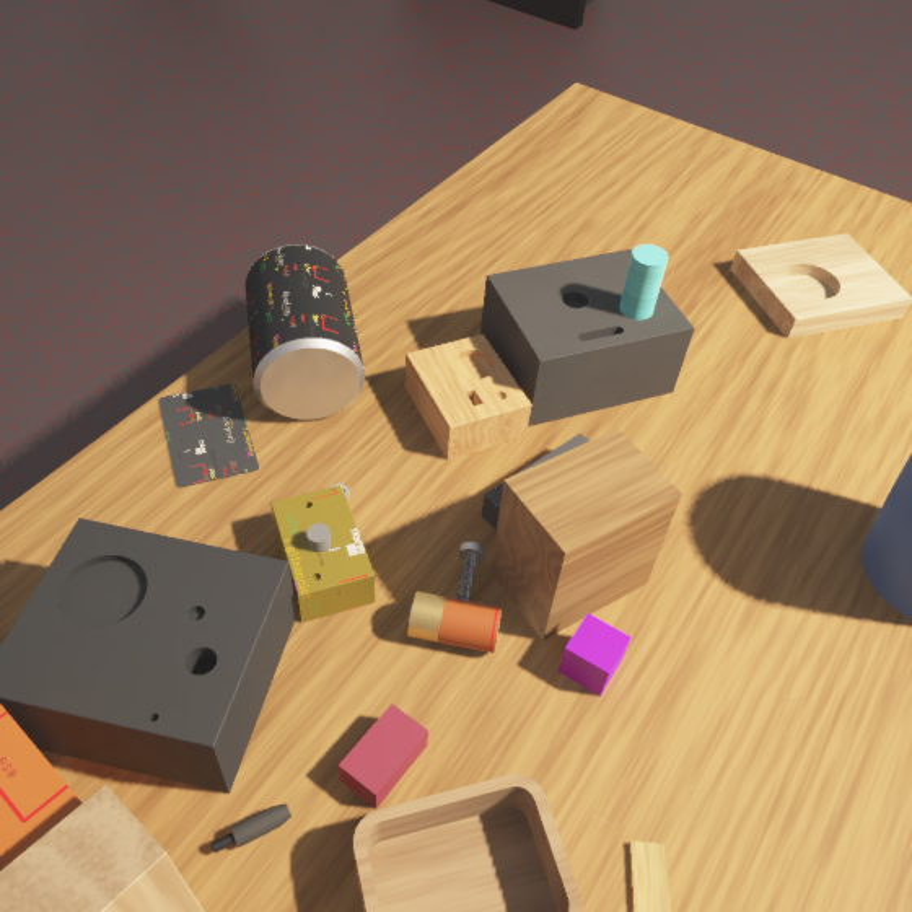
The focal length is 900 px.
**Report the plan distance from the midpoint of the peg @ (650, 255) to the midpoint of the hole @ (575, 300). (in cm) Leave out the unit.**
4.3

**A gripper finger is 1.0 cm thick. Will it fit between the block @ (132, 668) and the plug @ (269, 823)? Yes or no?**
yes

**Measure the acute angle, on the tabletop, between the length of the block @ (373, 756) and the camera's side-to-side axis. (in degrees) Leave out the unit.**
53

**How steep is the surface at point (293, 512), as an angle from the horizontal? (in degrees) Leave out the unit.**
0

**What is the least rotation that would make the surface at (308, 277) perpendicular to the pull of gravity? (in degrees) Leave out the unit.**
12

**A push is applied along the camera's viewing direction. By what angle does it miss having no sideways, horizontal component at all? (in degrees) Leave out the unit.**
42

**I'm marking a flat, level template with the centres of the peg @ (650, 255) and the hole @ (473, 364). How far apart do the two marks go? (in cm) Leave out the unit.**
11.7

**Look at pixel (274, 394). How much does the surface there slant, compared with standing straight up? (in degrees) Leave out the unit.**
1

